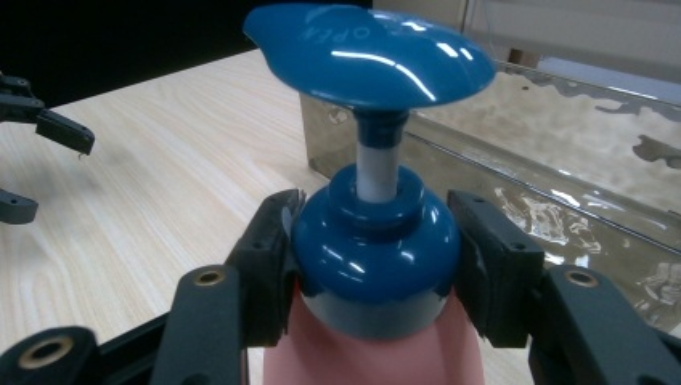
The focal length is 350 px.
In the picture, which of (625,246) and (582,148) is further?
(582,148)

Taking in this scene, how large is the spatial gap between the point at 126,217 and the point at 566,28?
1577 mm

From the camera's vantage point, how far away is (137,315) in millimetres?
207

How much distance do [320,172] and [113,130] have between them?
250 mm

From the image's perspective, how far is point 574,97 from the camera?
0.882 ft

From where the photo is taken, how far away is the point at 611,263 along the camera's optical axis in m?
0.155

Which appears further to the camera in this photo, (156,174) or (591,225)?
(156,174)

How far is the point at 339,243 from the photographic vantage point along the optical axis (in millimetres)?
63

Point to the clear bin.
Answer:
[564,161]

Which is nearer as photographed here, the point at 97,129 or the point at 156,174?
the point at 156,174

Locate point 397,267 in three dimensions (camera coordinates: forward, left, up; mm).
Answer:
(60, -10, -13)

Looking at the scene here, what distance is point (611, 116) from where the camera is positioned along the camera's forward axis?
0.258 metres

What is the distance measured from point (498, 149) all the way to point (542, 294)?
293mm

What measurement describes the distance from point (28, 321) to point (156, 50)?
2.568ft

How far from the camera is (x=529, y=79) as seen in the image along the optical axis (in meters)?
0.287

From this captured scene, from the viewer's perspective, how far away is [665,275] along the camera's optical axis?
0.460ft

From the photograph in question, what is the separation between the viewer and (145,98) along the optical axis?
0.444 m

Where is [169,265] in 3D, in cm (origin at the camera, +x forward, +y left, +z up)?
(23.5, 11.5, -5.0)
